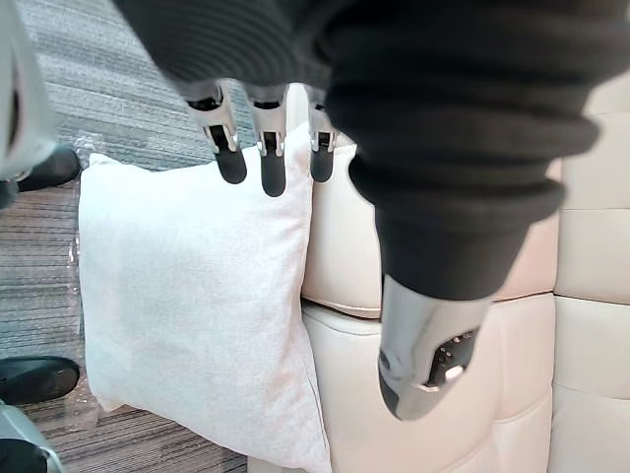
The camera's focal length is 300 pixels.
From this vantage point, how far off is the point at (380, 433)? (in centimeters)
34.3 cm, roughly.
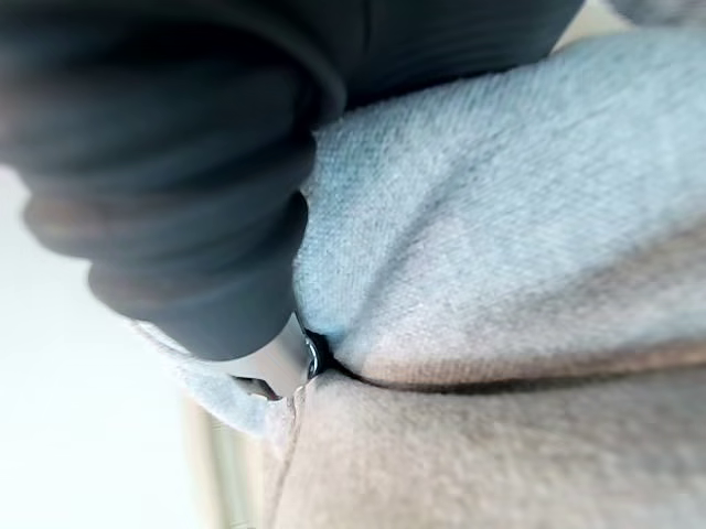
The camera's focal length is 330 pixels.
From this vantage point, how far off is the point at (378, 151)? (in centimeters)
6.4 cm, roughly.
